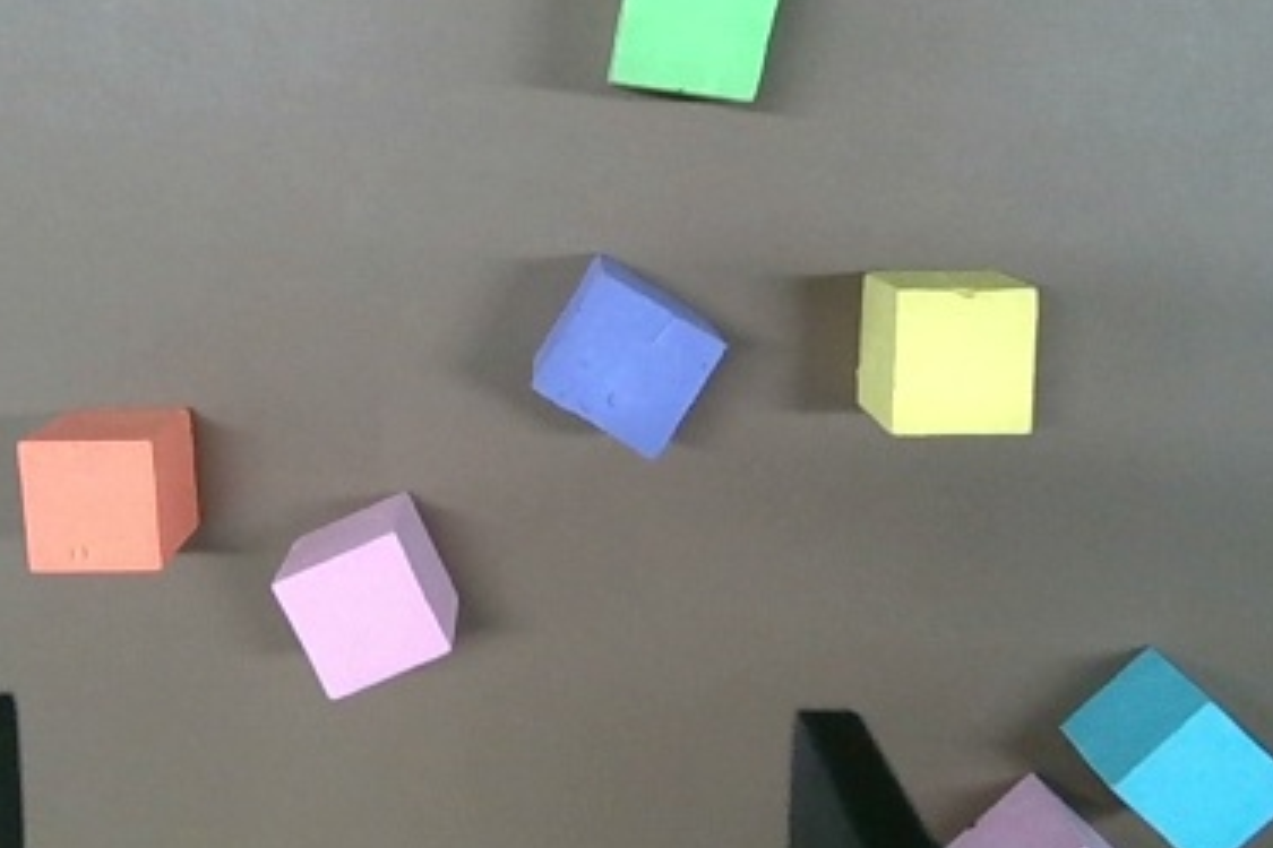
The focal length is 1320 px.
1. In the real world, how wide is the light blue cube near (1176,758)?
around 5.8 cm
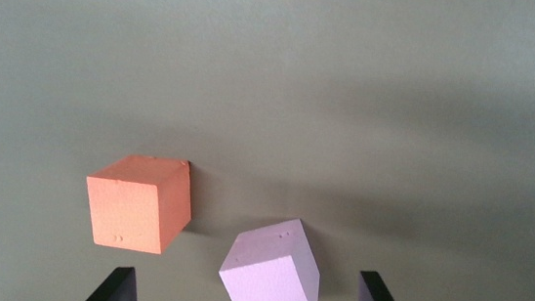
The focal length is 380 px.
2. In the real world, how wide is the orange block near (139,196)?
around 8.2 cm
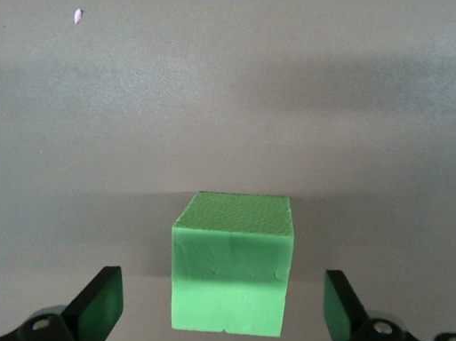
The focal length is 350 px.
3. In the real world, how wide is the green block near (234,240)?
around 6.0 cm
